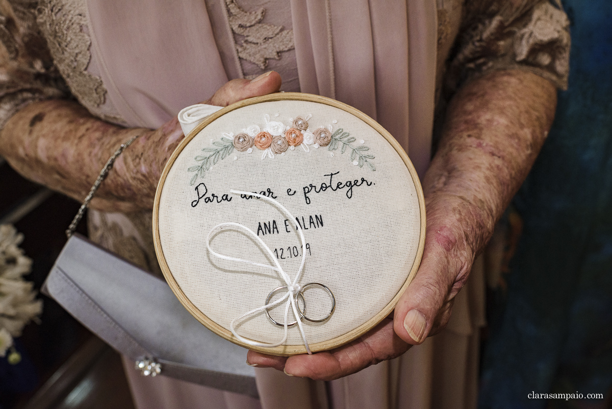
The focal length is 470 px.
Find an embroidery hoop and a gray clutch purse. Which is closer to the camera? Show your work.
Embroidery hoop: pixel (287, 347), depth ~ 26.8 cm
Gray clutch purse: pixel (143, 318), depth ~ 35.4 cm
Depths: 26.8 < 35.4
Closer to the camera: embroidery hoop
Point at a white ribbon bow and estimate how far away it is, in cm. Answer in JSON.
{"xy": [285, 277], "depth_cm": 26.6}
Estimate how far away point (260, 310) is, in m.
0.267
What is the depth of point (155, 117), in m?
0.341
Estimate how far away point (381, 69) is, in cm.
32.3
